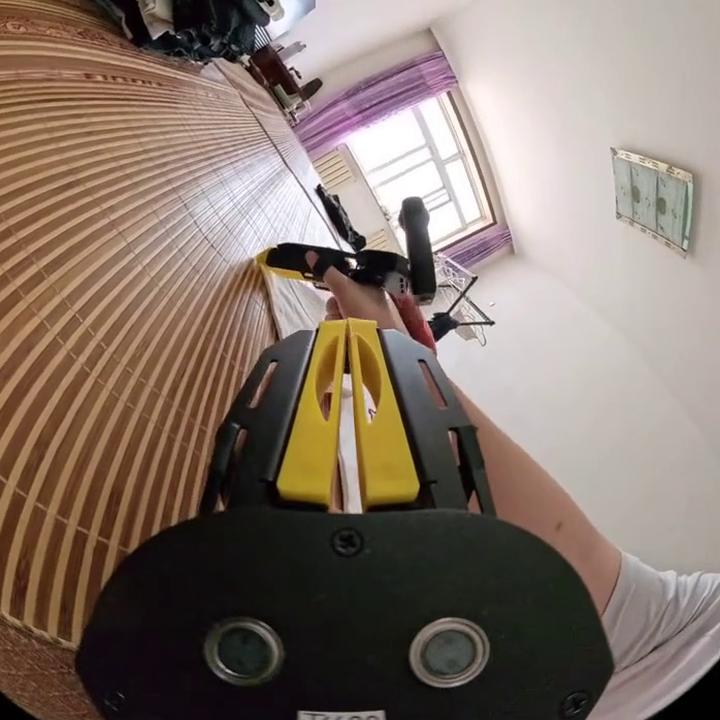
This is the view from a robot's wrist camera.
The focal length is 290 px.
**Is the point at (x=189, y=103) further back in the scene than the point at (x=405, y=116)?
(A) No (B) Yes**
(A) No

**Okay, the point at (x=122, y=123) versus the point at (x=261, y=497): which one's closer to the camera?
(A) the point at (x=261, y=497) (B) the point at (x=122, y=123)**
(A) the point at (x=261, y=497)

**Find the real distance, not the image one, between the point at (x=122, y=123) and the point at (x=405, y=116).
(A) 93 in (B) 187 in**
(B) 187 in

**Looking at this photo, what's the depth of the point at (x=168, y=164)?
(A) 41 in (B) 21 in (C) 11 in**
(C) 11 in

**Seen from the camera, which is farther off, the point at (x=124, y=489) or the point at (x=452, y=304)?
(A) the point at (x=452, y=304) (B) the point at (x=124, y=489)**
(A) the point at (x=452, y=304)

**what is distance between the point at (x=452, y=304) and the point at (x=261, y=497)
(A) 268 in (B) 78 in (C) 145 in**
(C) 145 in

